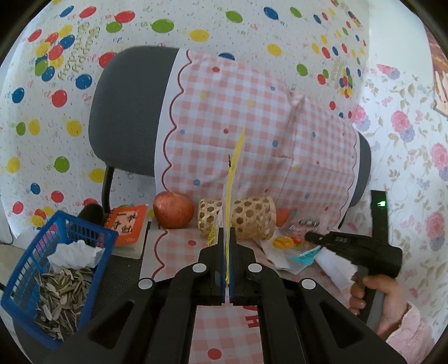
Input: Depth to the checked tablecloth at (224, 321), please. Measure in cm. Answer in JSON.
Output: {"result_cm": 16.9}
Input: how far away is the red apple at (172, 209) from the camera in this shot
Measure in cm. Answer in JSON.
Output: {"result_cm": 30.3}
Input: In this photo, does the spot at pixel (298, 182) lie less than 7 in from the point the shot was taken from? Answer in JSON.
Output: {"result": false}
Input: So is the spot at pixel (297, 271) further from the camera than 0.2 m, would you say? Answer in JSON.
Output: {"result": true}
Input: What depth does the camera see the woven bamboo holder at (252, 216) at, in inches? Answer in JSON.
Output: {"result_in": 11.2}
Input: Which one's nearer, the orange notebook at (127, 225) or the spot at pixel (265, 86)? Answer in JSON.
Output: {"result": "orange notebook at (127, 225)"}
